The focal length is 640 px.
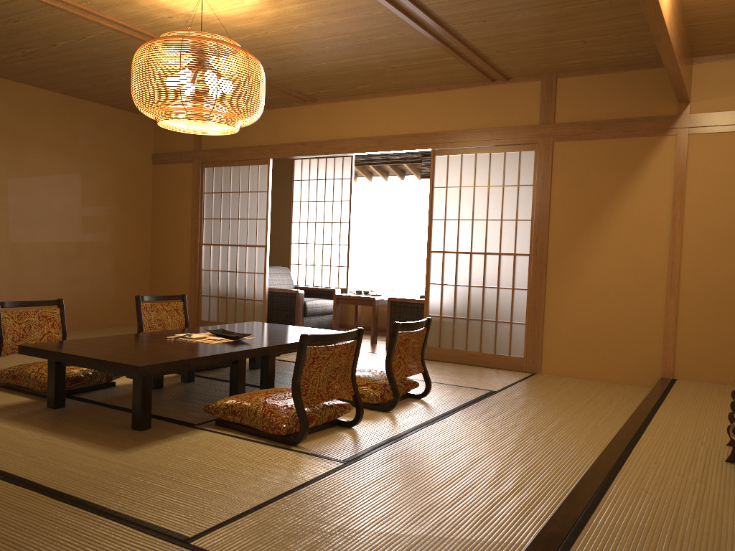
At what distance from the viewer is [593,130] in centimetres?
509

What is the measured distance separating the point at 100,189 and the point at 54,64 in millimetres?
1766

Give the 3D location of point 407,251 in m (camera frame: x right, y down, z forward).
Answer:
(0.92, -0.85, 14.68)

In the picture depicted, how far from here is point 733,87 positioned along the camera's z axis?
4605 mm

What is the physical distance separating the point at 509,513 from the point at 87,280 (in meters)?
6.00

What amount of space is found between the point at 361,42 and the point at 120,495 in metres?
3.58

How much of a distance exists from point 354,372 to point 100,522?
156 cm

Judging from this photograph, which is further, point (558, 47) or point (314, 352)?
point (558, 47)

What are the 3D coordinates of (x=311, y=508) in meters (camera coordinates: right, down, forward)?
(-0.21, 0.80, 2.32)

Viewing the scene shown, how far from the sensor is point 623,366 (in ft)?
16.5

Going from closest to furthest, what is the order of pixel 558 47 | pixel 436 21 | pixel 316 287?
1. pixel 436 21
2. pixel 558 47
3. pixel 316 287

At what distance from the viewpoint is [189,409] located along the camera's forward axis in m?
3.69

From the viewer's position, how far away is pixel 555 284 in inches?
208

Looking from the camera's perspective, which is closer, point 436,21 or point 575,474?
point 575,474

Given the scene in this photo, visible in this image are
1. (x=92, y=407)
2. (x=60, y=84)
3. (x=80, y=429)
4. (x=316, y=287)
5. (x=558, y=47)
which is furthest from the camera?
(x=316, y=287)

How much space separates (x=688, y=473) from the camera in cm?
260

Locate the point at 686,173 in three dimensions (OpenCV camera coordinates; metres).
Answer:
(2.39, -0.86, 4.77)

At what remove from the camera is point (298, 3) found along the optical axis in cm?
401

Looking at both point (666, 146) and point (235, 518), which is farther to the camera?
point (666, 146)

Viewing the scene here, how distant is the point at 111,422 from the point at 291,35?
294cm

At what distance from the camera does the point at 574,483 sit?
2.70 meters

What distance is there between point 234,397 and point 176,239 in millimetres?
4583

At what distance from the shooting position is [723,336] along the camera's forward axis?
15.3ft
